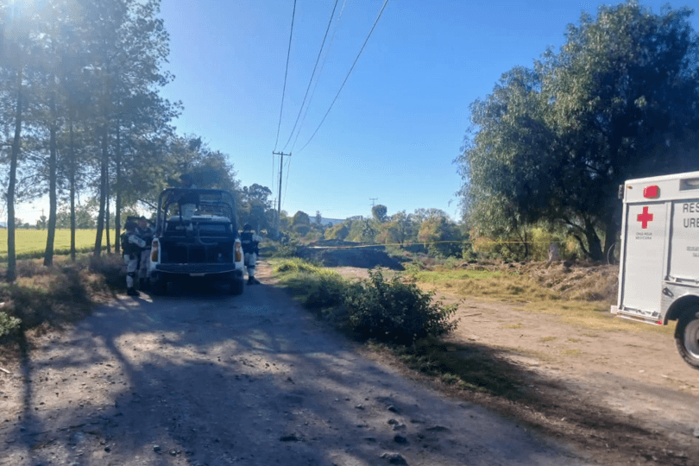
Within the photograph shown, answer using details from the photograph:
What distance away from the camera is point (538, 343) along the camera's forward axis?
28.2 feet

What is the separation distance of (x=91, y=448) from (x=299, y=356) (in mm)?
3232

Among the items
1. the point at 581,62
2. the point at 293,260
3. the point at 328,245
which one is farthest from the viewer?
the point at 328,245

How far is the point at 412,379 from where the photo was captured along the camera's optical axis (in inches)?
228

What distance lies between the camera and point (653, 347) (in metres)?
8.41

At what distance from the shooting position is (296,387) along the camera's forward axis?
537cm

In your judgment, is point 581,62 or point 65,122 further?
point 581,62

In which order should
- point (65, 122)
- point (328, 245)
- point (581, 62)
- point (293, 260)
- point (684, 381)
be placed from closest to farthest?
point (684, 381), point (65, 122), point (581, 62), point (293, 260), point (328, 245)

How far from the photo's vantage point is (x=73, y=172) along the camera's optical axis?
1530 cm

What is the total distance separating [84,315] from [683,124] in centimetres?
1750

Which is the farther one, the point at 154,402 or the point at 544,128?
the point at 544,128

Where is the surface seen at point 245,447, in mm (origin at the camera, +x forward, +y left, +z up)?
(3887, 800, -1649)

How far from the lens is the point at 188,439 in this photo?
3992 mm

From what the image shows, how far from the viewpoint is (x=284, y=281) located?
15922mm

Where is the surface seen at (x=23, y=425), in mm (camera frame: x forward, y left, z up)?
(4137, 2666, -1579)

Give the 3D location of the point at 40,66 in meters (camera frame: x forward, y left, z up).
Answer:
(11.70, 7.14, 3.84)

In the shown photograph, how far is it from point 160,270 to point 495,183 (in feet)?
38.1

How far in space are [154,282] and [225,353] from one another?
238 inches

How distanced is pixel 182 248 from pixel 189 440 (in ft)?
28.1

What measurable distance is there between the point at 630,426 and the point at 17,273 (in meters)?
13.2

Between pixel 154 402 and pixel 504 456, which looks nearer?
pixel 504 456

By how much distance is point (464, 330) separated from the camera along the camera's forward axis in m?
9.77

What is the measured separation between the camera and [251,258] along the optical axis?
15969 millimetres
